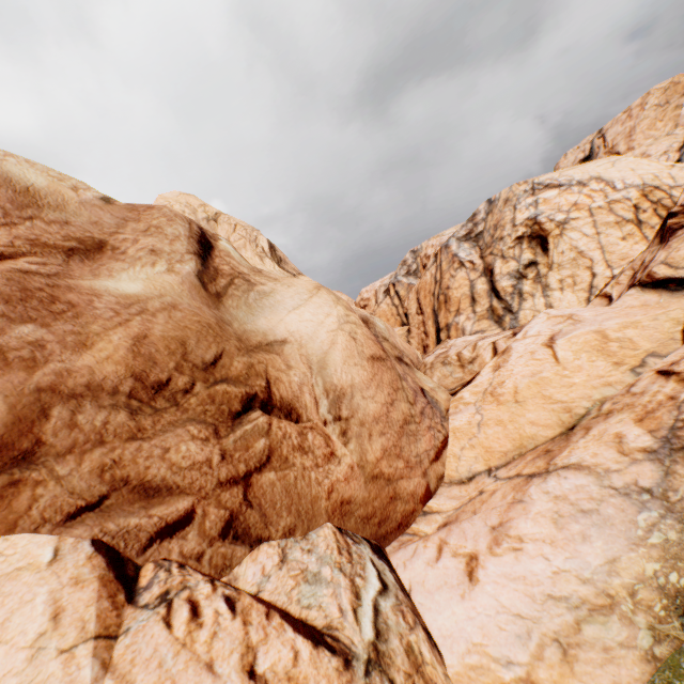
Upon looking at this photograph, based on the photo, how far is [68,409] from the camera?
5301mm

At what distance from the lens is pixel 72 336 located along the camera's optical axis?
575 centimetres

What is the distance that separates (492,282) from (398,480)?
18961 millimetres

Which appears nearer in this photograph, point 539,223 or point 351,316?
point 351,316

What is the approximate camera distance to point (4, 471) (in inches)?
187

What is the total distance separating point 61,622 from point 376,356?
7516mm

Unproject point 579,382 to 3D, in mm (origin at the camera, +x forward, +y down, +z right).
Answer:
(9914, 1162, 6893)

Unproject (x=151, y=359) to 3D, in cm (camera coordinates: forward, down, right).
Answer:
(627, 32, -350)

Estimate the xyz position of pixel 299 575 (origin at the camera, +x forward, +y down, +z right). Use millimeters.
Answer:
(6020, 4110, -743)

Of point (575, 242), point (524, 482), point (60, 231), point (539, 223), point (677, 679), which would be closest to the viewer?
point (677, 679)

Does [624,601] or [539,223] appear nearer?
[624,601]

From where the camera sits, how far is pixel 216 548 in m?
6.00

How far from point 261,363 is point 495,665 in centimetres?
674

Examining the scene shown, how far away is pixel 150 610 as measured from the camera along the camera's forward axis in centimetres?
454

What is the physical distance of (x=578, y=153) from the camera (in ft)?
247

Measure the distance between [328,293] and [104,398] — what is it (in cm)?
618

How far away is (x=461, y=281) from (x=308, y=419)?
2178 centimetres

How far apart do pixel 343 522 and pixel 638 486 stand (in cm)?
581

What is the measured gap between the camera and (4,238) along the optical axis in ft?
21.0

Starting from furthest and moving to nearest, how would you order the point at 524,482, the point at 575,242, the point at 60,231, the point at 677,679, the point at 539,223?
the point at 539,223 → the point at 575,242 → the point at 524,482 → the point at 60,231 → the point at 677,679

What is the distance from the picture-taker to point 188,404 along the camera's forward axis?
6242 millimetres

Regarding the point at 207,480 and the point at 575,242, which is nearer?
the point at 207,480

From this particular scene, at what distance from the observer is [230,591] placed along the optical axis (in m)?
5.08
